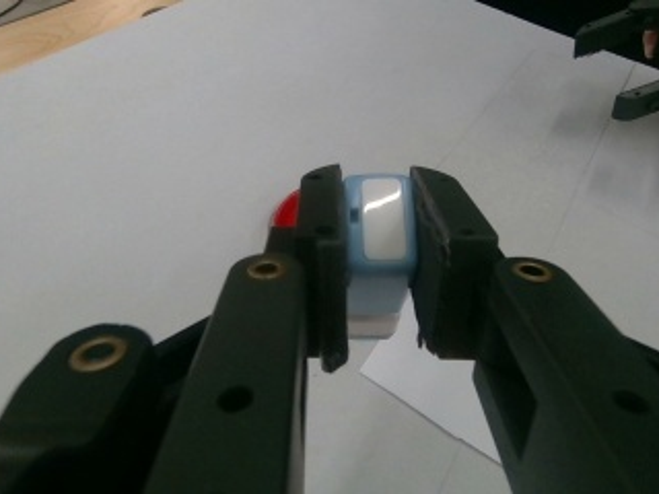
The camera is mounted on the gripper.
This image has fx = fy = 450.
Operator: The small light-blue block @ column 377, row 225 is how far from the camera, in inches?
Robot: 4.1 inches
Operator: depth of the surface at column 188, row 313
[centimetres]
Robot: 23.0 centimetres
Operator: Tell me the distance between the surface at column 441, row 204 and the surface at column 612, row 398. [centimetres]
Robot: 5.3 centimetres
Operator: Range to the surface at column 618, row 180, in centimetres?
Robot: 33.3 centimetres
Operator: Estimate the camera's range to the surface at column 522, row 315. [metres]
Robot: 0.067 metres
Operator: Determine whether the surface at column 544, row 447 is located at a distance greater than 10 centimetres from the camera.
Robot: No
